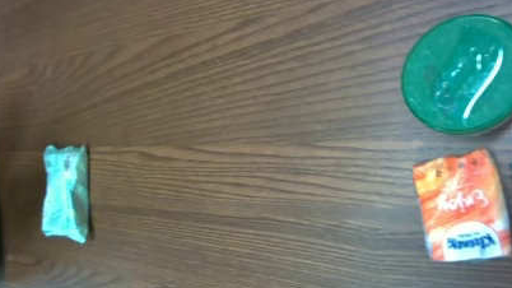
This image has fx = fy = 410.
What's the end-to-end length of the green packet at pixel (66, 205)? [centimetres] Just the number. -> 11.4
From where this photo was taken, how far away is the green-lidded jar? [centimetres] Just the number. -> 23.1
Depth reading at the green packet at pixel (66, 205)? [centimetres] Just the number. -> 53.3
